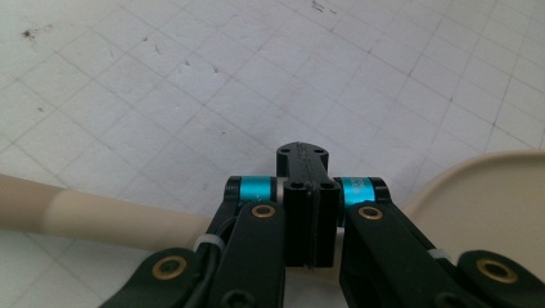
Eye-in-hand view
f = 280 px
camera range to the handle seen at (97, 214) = 0.096 meters.
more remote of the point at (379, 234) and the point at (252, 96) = The point at (252, 96).
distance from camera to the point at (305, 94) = 0.133 meters.
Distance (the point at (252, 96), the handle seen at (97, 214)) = 0.078 meters.
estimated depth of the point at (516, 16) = 0.176 meters.
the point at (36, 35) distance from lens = 0.130 meters.
